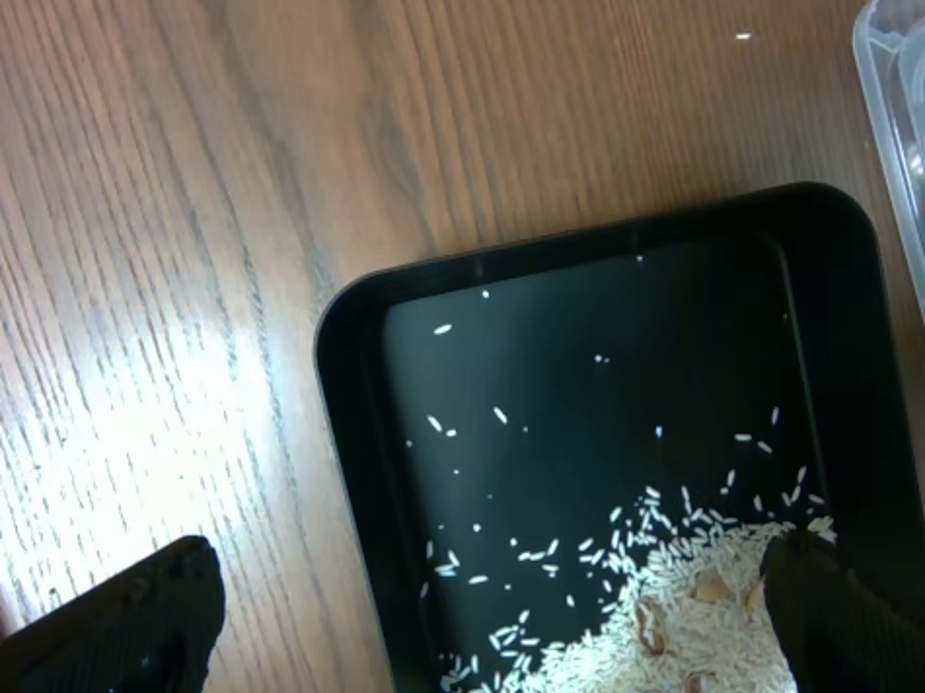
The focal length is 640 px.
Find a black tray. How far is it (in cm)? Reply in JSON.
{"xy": [725, 300], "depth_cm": 24.2}
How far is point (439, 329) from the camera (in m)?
0.23
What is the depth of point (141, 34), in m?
0.22
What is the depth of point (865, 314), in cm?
21.7
